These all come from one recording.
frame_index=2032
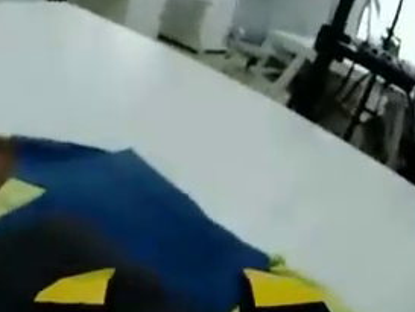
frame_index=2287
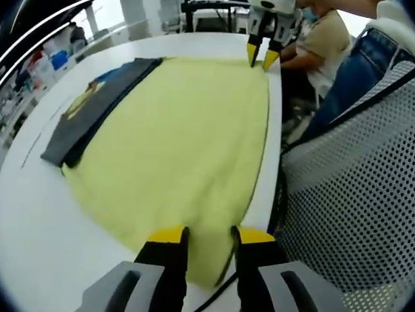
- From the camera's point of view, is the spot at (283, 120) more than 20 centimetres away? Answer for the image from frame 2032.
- Yep
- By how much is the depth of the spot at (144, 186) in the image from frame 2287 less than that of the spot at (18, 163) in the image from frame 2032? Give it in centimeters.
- 5.8 centimetres
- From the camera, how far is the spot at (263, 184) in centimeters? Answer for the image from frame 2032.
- 29.3 centimetres
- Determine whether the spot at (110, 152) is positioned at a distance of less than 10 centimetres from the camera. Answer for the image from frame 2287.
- Nope
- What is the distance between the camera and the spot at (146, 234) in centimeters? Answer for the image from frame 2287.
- 12.0 centimetres
